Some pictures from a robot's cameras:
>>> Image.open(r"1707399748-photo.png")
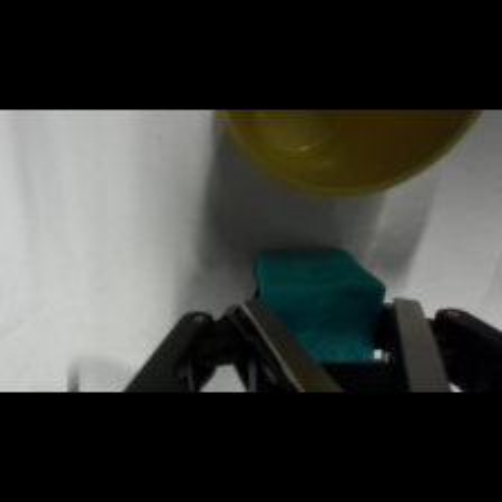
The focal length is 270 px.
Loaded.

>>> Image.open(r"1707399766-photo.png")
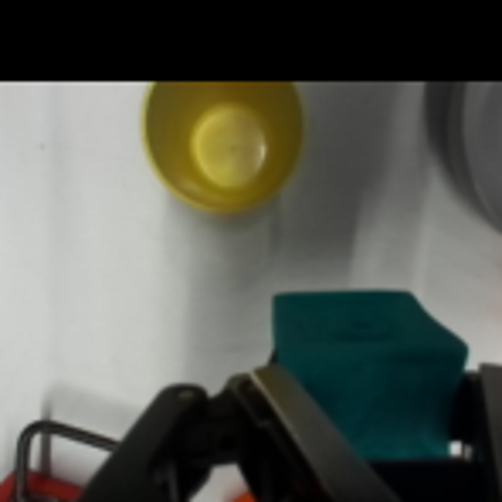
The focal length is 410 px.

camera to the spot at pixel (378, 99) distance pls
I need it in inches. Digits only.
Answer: 11.0
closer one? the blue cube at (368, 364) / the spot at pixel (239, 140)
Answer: blue cube at (368, 364)
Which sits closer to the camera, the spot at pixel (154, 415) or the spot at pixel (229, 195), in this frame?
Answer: spot at pixel (154, 415)
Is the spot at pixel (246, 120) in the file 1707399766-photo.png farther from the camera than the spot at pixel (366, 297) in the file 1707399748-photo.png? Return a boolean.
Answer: true
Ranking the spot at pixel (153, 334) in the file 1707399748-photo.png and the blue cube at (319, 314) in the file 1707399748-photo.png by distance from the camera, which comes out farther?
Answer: spot at pixel (153, 334) in the file 1707399748-photo.png
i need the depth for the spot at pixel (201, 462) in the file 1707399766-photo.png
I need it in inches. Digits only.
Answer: 4.0
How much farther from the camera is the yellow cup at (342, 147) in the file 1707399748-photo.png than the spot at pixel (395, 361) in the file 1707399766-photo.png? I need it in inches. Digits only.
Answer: 0.8
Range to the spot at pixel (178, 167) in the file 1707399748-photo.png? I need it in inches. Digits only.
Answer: 6.0
